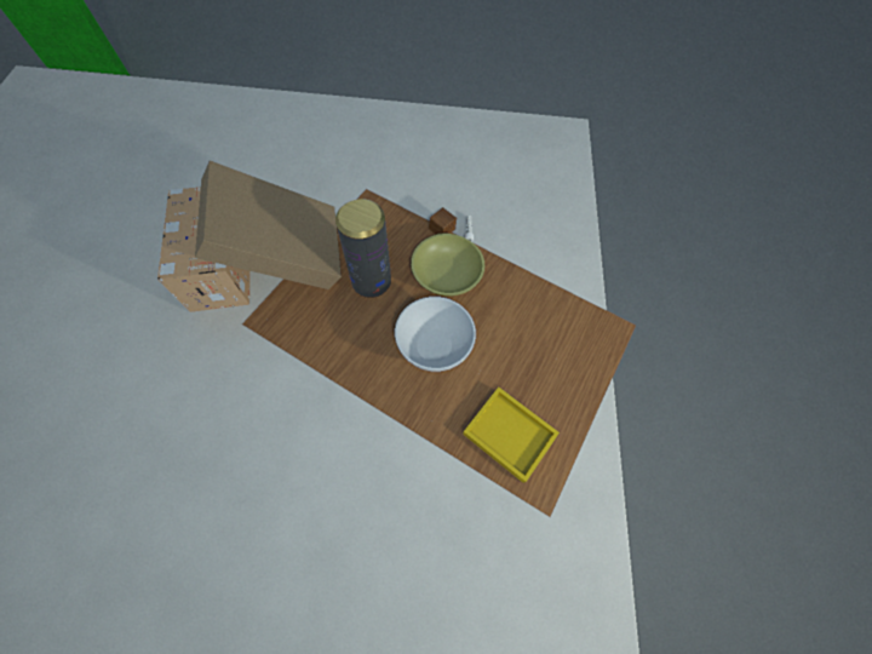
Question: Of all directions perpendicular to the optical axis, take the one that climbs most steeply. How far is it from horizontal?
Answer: approx. 26 deg

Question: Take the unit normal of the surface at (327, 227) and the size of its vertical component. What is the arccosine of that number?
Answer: approx. 38 deg

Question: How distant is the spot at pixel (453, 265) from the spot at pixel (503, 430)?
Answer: approx. 23.1 cm

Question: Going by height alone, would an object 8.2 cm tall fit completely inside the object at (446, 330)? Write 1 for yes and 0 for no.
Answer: 0

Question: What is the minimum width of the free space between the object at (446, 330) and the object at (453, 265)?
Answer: approx. 2.0 cm

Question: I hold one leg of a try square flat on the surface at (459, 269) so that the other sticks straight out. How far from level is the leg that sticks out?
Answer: approx. 88 deg

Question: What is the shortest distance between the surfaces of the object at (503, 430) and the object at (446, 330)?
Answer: approx. 5.3 cm

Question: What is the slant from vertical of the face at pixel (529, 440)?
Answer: approx. 90 deg

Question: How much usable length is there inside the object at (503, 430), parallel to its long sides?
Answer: approx. 7.6 cm

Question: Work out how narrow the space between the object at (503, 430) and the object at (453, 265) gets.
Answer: approx. 12.8 cm

